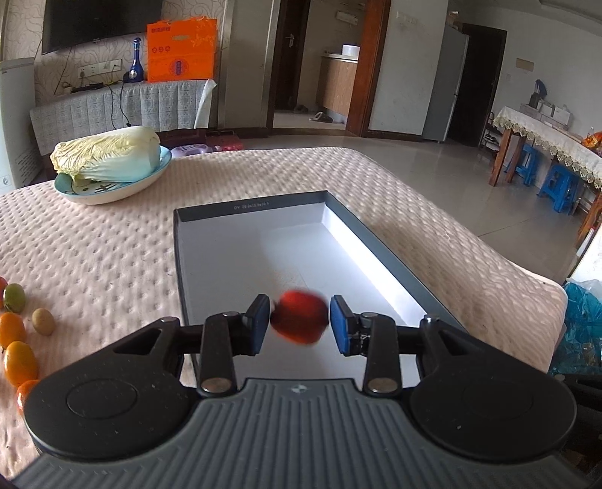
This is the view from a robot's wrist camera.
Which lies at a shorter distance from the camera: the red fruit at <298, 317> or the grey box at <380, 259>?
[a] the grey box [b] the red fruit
b
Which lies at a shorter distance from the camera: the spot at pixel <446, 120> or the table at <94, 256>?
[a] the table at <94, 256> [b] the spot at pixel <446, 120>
a
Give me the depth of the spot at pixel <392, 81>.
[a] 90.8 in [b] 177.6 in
a
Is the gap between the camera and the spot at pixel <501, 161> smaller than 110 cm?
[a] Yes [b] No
b
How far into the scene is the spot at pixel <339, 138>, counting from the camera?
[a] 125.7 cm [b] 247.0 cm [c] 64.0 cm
b
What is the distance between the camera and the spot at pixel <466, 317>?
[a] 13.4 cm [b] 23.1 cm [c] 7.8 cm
b
